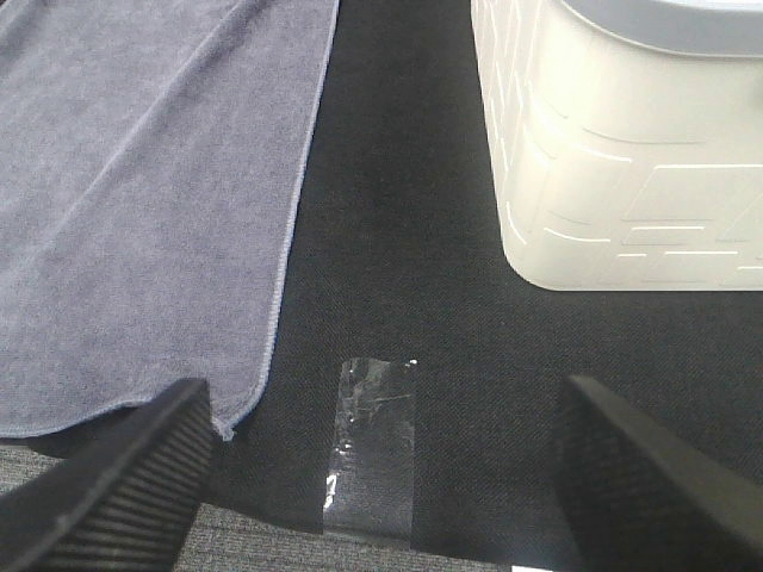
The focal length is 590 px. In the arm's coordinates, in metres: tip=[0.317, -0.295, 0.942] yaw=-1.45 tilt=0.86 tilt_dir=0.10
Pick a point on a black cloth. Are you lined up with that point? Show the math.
Black cloth: pixel (401, 274)
Where the gripper would land, going straight down: (364, 522)
Gap right in the picture ≈ 0.023 m
Gap up in the picture ≈ 0.145 m
Picture right, in the arm's axes = (cos(yaw), sin(yaw)) = (cos(-1.45), sin(-1.45)) = (0.121, -0.993)
Picture up, in the arm's axes = (-sin(yaw), cos(yaw)) = (0.993, 0.121)
Move = gap right · picture right + gap up · picture up = 0.023 · (0.121, -0.993) + 0.145 · (0.993, 0.121) = (0.147, -0.005) m
Target = tip + move = (0.317, -0.295) + (0.147, -0.005) = (0.464, -0.300) m
Length of the move = √(0.147² + (-0.005)²) = 0.147 m
Lined up (within 0.02 m)? 0.147 ≥ 0.02, so no
